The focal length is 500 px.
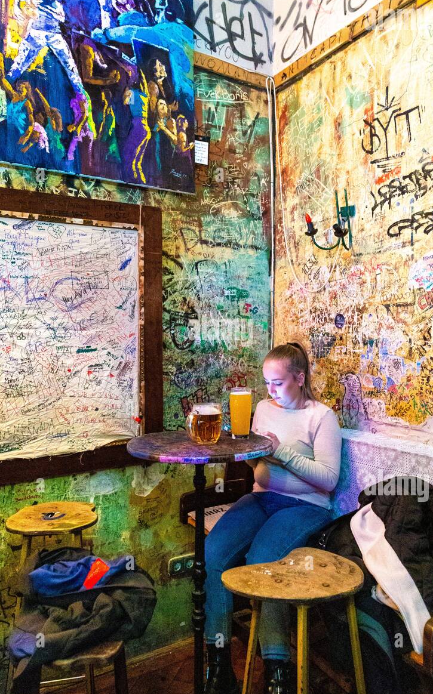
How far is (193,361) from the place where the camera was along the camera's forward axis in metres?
2.83

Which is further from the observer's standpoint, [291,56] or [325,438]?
[291,56]

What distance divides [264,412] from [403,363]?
2.35 ft

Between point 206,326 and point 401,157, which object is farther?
point 206,326

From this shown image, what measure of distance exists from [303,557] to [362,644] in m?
0.37

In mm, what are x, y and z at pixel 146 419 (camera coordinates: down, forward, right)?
(376, 2614, -366)

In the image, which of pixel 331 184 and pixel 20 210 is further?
pixel 331 184

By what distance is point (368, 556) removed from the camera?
1.83 m

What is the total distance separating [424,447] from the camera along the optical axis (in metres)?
2.12

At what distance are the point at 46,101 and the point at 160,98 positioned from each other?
0.61 meters

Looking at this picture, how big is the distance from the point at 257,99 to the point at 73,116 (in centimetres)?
123

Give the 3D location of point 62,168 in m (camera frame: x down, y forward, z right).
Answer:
(-0.83, 2.36, -0.71)

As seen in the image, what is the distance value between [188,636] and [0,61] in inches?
117

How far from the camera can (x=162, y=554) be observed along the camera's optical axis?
2.69 meters

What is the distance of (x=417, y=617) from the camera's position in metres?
1.57

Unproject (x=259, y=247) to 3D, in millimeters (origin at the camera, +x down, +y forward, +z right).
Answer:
(-609, 3097, 263)

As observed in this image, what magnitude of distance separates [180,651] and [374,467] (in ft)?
4.82

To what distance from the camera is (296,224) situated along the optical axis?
2971mm

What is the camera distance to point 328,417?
234 cm

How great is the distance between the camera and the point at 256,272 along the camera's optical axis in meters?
3.09

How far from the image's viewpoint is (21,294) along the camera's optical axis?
228cm
